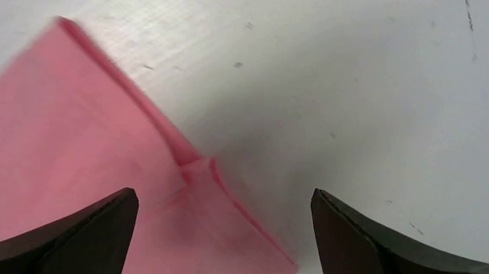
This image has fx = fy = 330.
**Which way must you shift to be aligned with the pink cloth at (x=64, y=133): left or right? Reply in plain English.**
To grasp the pink cloth, the jaws have to slide left.

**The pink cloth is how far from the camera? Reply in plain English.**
The range from the camera to the pink cloth is 7.4 inches.

